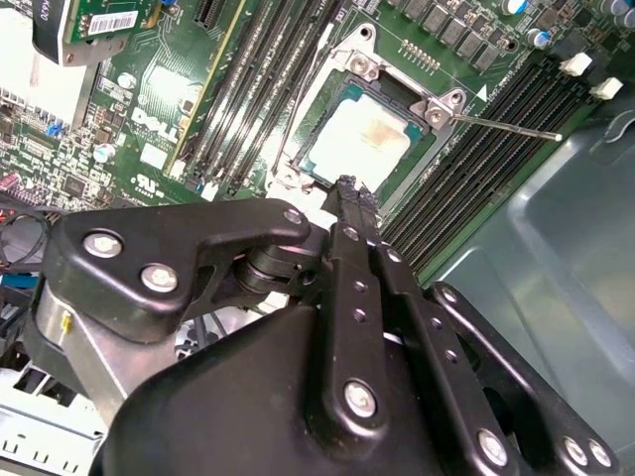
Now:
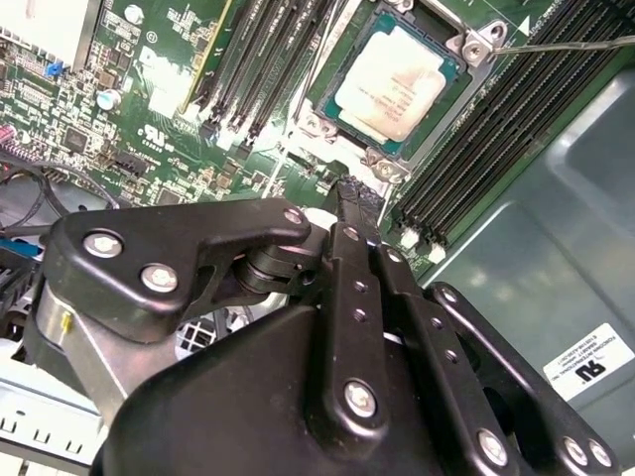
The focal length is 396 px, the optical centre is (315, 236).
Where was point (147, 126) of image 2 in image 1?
[139, 175]
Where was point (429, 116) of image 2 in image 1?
[397, 170]
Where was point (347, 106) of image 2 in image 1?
[320, 163]
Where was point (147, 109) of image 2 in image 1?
[139, 161]
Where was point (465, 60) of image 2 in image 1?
[428, 123]
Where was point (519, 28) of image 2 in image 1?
[477, 95]
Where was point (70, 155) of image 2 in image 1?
[70, 199]
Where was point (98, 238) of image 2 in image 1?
on the gripper
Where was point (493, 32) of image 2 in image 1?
[454, 97]
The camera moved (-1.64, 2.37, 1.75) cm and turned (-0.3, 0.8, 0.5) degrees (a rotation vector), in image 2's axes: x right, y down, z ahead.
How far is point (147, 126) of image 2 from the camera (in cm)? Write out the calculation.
In image 1: (139, 175)
Lens distortion: small
With the camera's turn undone = (139, 175) rotated by (0.3, -0.8, -0.5) degrees = (132, 174)
Shift in y = 174 − 126 = 48 px
Pixels from centre = 174 − 236 = -62 px
Depth = (focal length × move down − pixels from centre × move ahead) / shift = (396 × 2.37 − (-62) × 1.75) / 48 = (938.52 − (-108.5)) / 48 = 1047.02 / 48 = 21.8 cm
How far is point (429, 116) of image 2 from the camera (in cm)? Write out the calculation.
In image 1: (397, 170)
Lens distortion: small
With the camera's turn undone = (397, 170) rotated by (0.3, -0.8, -0.5) degrees = (391, 167)
Shift in y = 167 − 116 = 51 px
Pixels from centre = 167 − 236 = -69 px
Depth = (focal length × move down − pixels from centre × move ahead) / shift = (396 × 2.37 − (-69) × 1.75) / 51 = (938.52 − (-120.75)) / 51 = 1059.27 / 51 = 20.8 cm
